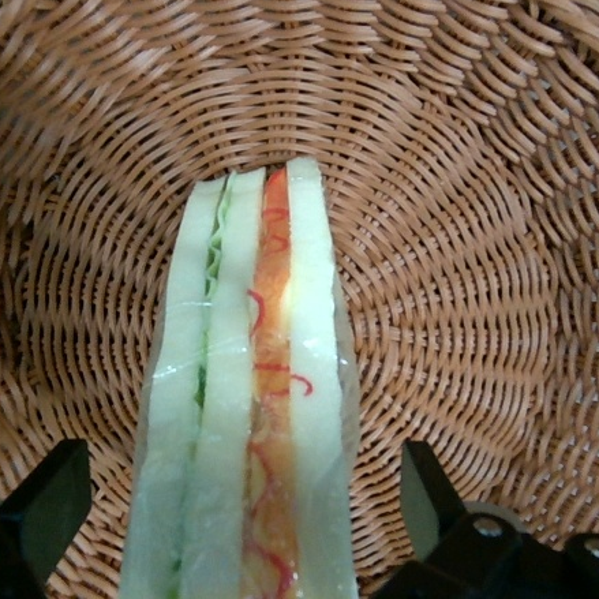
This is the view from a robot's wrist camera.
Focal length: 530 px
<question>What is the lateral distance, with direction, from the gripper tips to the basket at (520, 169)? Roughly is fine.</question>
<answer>Just about 0.10 meters right.</answer>
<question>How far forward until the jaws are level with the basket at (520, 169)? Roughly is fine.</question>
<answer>Approximately 0.06 meters.</answer>
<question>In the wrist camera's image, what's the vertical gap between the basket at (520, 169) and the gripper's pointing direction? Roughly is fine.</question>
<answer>Approximately 0.09 meters up.</answer>
